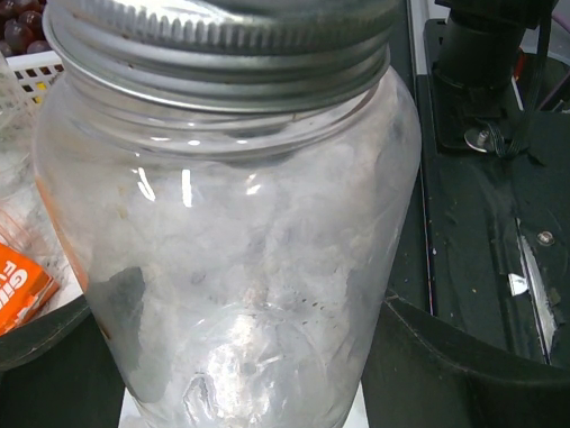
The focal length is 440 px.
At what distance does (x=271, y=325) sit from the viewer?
75 mm

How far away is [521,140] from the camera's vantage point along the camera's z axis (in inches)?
14.23

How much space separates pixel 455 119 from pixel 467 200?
0.274 ft

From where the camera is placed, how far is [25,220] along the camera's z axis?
0.919 feet

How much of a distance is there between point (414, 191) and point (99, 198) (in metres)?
0.325

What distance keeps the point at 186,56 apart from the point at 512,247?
0.312 metres

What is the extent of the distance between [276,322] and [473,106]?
37.3 centimetres

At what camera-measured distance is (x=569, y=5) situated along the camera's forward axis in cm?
49.3

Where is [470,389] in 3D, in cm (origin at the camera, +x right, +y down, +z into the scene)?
(2.7, 2.5, 6.3)

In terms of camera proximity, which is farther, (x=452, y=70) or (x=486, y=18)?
(x=452, y=70)

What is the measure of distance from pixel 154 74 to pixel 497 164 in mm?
357

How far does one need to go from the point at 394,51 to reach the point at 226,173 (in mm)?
465

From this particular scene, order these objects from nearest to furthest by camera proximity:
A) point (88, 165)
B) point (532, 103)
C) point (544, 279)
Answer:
1. point (88, 165)
2. point (544, 279)
3. point (532, 103)

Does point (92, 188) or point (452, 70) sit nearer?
point (92, 188)

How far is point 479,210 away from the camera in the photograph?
1.090 ft

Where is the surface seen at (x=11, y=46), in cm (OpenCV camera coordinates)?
(-20.9, -12.8, 32.8)

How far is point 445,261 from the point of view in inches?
12.14

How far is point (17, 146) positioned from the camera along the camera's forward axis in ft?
0.792

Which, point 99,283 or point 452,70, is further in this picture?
point 452,70

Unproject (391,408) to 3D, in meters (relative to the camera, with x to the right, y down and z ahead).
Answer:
(0.025, 0.045, 0.101)

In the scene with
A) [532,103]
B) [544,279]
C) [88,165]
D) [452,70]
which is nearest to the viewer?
[88,165]

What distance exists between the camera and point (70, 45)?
54 millimetres

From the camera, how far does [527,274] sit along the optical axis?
295 mm
